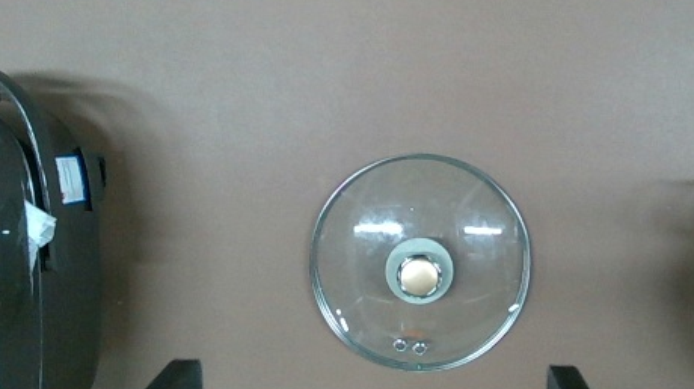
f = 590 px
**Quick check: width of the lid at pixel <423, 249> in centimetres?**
Maybe 23.9 cm.

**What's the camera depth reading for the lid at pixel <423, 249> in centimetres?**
Roughly 59.9 cm from the viewpoint.

